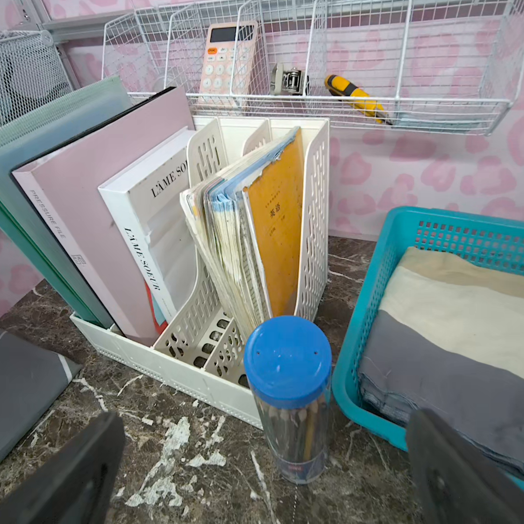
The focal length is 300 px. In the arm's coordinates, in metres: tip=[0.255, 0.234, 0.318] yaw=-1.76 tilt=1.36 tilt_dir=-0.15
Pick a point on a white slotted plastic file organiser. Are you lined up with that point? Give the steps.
White slotted plastic file organiser: at (227, 137)
Spot straight below the gripper: below the picture
Offset right in the picture ≈ -0.061 m
Offset up in the picture ≈ 0.402 m
Picture right, in the arm's axes = (cos(yaw), sin(yaw)) = (cos(-1.76), sin(-1.76)) = (-0.188, -0.982)
Picture up, in the arm's axes = (-sin(yaw), cos(yaw)) = (0.982, -0.188)
Move = offset right * picture right + offset up * picture up = -0.061 * (-0.188, -0.982) + 0.402 * (0.982, -0.188) = (0.406, -0.016) m
Goal = tip + move = (0.255, 0.234) + (0.406, -0.016) = (0.661, 0.218) m
Distance to move = sqrt(0.406^2 + (-0.016)^2) = 0.406 m
Lined up (within 0.02 m)? 0.406 >= 0.02, so no
